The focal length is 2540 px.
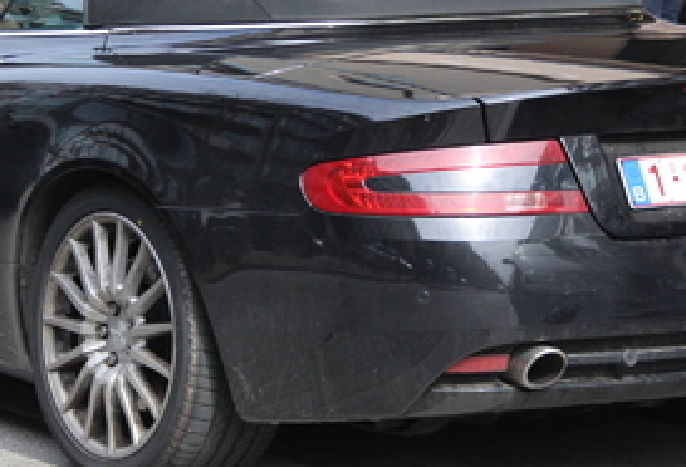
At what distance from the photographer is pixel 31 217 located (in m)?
6.01

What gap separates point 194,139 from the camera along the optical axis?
5552 millimetres

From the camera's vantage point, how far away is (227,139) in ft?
18.0

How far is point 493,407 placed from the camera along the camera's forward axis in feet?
17.5

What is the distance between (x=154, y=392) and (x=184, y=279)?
0.32 meters

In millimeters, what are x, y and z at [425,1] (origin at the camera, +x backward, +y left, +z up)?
(-6128, -199, 559)

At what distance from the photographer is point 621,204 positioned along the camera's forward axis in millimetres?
5357

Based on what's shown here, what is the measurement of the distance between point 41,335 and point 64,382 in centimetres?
12

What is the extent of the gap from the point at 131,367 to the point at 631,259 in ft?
3.89

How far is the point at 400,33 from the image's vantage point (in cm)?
599

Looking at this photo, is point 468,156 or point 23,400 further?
point 23,400

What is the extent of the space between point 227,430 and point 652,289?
100 centimetres

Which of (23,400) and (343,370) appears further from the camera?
(23,400)

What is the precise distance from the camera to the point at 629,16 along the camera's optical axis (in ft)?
21.2

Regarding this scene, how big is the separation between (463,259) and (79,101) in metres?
1.14

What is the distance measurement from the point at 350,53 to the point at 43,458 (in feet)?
4.13

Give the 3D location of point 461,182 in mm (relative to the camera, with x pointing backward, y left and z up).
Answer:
(-5222, -241, 106)

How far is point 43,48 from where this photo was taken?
6.15 meters

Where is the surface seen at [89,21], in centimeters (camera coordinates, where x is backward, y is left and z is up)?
(-614, 61, 51)

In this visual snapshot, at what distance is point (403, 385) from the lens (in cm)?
527
